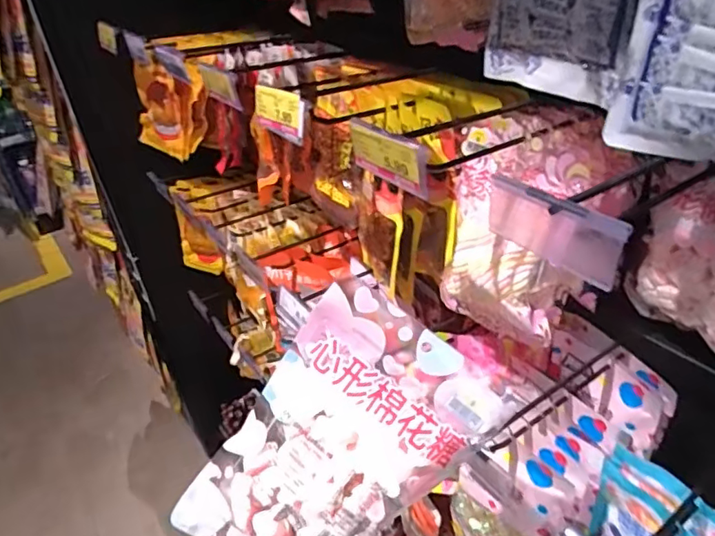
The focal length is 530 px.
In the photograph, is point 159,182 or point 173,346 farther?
point 173,346

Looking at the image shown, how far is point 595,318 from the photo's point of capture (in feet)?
2.256

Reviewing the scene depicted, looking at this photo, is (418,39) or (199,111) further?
(199,111)

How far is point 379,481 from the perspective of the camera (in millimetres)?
380

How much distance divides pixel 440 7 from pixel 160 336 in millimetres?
1052

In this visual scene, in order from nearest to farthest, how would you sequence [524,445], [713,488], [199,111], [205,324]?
[524,445] → [713,488] → [199,111] → [205,324]

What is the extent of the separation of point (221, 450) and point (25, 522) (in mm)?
1540

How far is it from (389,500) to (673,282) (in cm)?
39.9

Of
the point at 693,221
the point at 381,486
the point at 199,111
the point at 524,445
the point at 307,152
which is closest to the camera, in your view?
the point at 381,486

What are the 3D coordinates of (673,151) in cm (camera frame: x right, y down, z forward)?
(23.1, -8.5, 38.5)

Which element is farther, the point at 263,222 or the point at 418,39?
the point at 263,222

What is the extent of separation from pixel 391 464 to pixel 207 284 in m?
0.970

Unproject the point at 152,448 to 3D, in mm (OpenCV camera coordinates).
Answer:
(-652, 577, 1704)

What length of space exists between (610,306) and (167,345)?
41.76 inches

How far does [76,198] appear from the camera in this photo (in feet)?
3.753

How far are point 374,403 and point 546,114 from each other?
408mm

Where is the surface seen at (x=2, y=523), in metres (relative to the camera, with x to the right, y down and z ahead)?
(-1.022, 0.738, 1.547)

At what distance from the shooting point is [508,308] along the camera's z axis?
594 millimetres

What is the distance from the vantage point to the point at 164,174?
3.814 ft

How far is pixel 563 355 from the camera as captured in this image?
0.738 metres

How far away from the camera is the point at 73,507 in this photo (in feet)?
5.227

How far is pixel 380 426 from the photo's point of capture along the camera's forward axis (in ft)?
1.259

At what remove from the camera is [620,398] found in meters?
0.666
